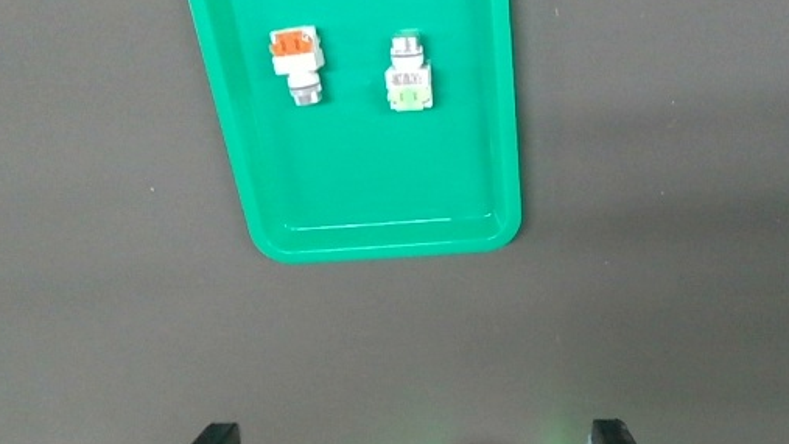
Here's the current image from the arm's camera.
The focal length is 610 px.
### Estimate the distance from the camera to the orange-faced button at (294,61).
0.52m

### how wide the green-faced button at (408,80) is?
0.04m

### How long is the green-faced button at (408,80) please?
0.06m

### How far off is the green tray from whoever took this picture?
0.59m

### What's the depth of the green-faced button at (408,80) in this frame?
0.52m

